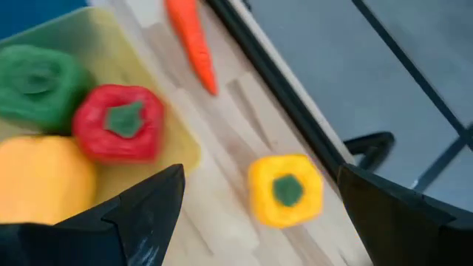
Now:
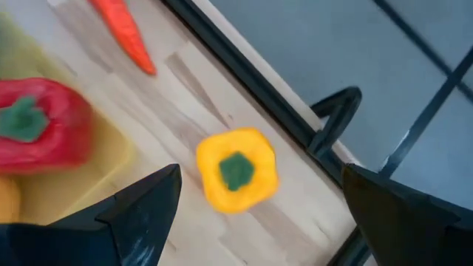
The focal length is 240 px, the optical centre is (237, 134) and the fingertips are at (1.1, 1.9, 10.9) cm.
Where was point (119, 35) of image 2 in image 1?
[194, 59]
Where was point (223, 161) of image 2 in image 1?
[277, 180]
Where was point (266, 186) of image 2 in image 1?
[312, 207]
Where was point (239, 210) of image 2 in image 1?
[284, 225]
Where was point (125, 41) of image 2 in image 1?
[198, 65]
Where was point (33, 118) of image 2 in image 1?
[134, 119]
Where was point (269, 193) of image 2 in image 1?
[314, 215]
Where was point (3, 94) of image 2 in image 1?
[115, 97]
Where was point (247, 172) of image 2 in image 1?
[297, 192]
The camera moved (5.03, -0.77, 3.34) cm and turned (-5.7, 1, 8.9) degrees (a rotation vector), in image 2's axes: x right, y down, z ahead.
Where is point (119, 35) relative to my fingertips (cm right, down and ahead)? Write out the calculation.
Match in image 1: (194, 59)
Lens distortion: small
Without the rotation = (194, 59) rotated by (5.7, -1, -8.9) degrees = (175, 40)
Parallax in x = 175 - 119 = 56 px
Pixels from centre = 175 - 237 = -62 px
Depth = (focal length * move right - pixels from centre * move ahead) / parallax = (240 * 5.03 - (-62) * 3.34) / 56 = (1207.2 - (-207.08)) / 56 = 1414.28 / 56 = 25.3 cm
Right of the camera ~ -12.6 cm
Down from the camera ~ -10.6 cm
Offset = (right, down, depth) - fingertips = (-12.6, -10.6, 25.3) - (1.1, 1.9, 10.9) = (-13.7, -12.5, 14.4) cm
If I closed now, would that point be between the fingertips? no
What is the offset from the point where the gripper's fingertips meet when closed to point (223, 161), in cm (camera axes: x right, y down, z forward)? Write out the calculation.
Match in image 1: (277, 180)
Lens distortion: small
Without the rotation = (277, 180) rotated by (5.7, -1, -8.9) degrees = (277, 149)
Parallax in x = 277 - 223 = 54 px
Pixels from centre = 277 - 237 = 40 px
Depth = (focal length * move right - pixels from centre * move ahead) / parallax = (240 * 5.03 - 40 * 3.34) / 54 = (1207.2 - 133.6) / 54 = 1073.6 / 54 = 19.9 cm
Right of the camera = (x - centre x) * depth / focal length = (223 - 237) * 19.9 / 240 = -1.2 cm
Down from the camera = (y - centre y) * depth / focal length = (161 - 134) * 19.9 / 240 = 2.2 cm
Offset = (right, down, depth) - fingertips = (-1.2, 2.2, 19.9) - (1.1, 1.9, 10.9) = (-2.3, 0.3, 9.0) cm
If I closed now, would that point be between the fingertips? no
